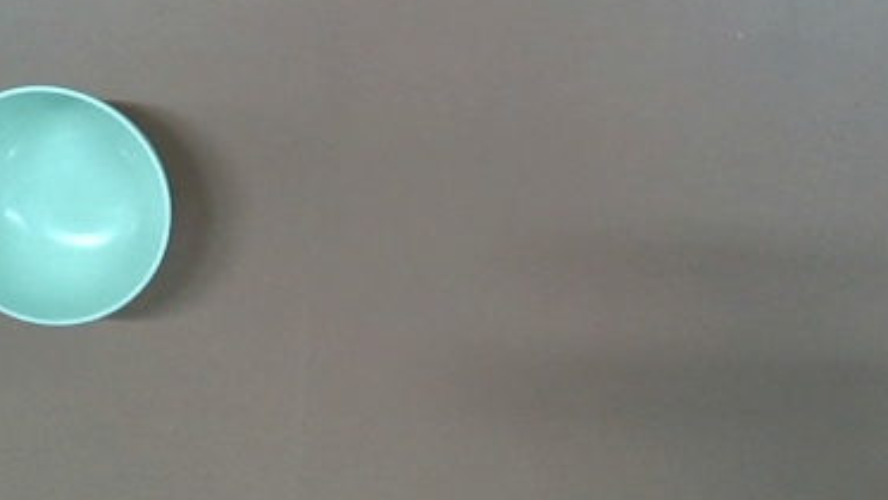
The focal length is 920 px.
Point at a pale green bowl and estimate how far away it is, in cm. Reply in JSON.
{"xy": [46, 208], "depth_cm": 55.4}
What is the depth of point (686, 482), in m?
0.594
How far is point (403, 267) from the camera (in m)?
0.566
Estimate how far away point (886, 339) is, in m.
0.573
